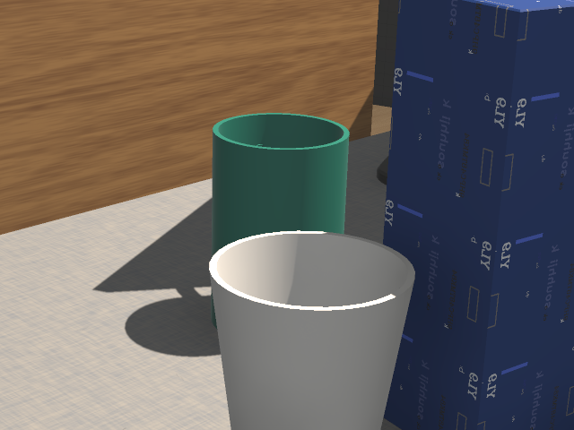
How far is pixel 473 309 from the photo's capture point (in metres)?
0.478

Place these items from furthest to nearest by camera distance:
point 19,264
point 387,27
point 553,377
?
point 387,27 > point 19,264 > point 553,377

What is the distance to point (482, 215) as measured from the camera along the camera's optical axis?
46.4 cm

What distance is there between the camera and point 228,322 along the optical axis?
45.3 centimetres

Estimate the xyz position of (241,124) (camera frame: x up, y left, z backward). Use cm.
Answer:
(5.1, 2.6, -63.7)

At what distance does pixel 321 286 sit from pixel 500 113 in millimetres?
122

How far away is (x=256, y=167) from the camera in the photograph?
22.87 inches

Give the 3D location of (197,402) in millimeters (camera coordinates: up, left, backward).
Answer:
(-93, 44, -553)

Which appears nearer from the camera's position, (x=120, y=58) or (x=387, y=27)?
(x=120, y=58)

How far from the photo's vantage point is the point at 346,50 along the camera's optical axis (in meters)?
1.279

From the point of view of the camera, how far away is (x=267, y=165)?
0.579 m

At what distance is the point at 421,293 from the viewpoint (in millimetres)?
504

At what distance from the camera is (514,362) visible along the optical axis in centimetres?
49.1

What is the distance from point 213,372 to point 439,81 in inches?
8.12

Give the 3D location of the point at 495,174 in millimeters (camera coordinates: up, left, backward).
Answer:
(17, -85, -453)

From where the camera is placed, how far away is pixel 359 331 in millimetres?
439

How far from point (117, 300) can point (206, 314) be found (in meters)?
0.057

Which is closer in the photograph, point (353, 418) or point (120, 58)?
point (353, 418)

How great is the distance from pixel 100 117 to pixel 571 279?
640 mm

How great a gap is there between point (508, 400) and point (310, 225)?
15.1cm

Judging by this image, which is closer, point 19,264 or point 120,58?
point 19,264

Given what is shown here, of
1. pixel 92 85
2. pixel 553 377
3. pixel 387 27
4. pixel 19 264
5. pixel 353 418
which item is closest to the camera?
pixel 353 418

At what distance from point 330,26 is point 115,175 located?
32.3 cm
